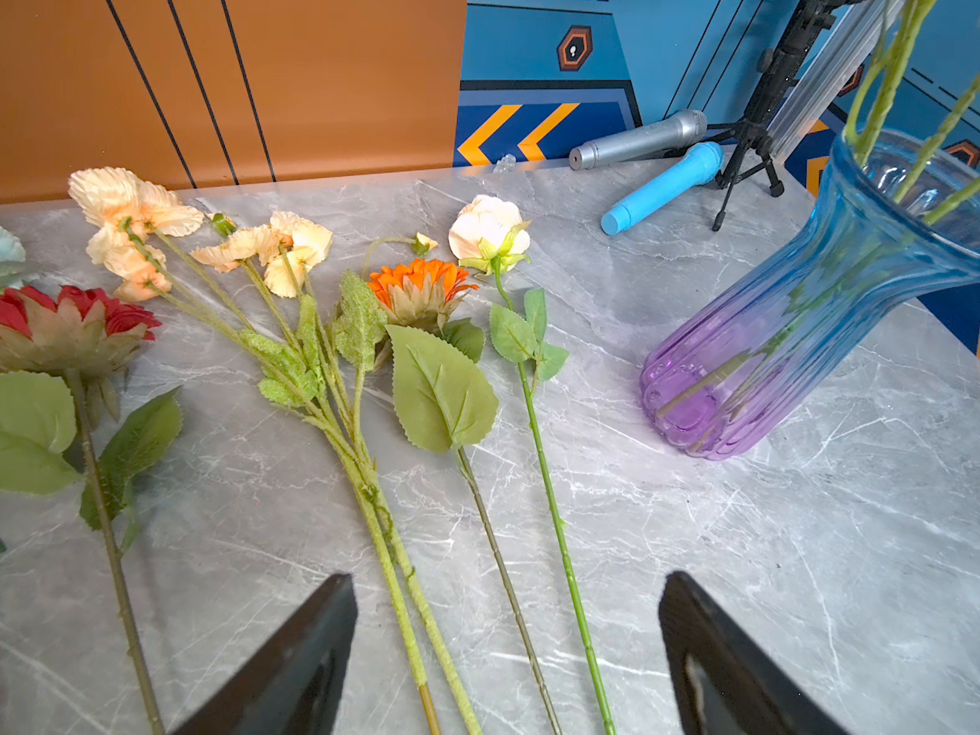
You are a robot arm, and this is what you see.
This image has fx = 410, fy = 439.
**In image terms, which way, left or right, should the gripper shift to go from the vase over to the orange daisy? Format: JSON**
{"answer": "left"}

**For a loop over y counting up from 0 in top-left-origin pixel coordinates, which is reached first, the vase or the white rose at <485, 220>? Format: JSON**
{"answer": "the white rose"}

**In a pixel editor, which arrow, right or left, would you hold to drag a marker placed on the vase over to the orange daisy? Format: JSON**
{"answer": "left"}

